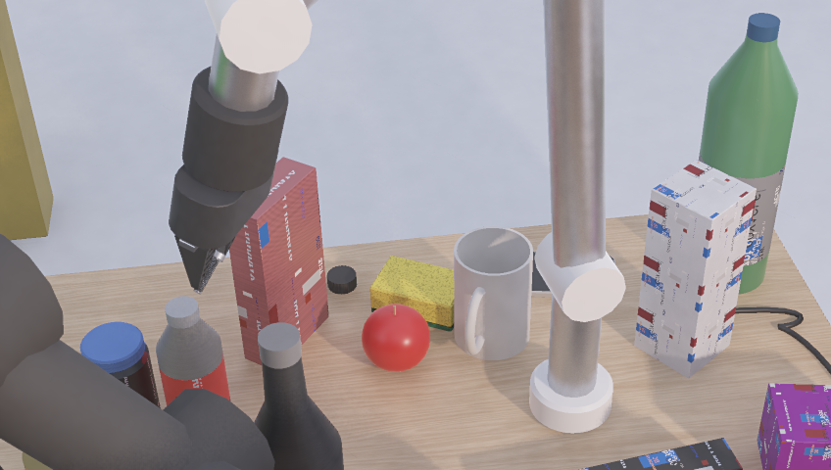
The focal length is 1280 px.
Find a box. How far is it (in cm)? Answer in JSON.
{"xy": [693, 266], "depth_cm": 121.2}
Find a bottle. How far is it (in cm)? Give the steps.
Position in the image: (753, 131)
Opposite edges: (701, 144), (785, 159)
Size in the image = √((785 - 701)² + (159 - 144)²) = 85 px
Real size ≈ 8.5 cm
Depth = focal length × real size / size in the image = 1280 × 8.5 / 85 = 128.0 cm
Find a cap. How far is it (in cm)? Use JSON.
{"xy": [341, 279], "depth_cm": 140.4}
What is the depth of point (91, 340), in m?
1.20
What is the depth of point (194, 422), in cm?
88.1
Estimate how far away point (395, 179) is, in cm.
262.9
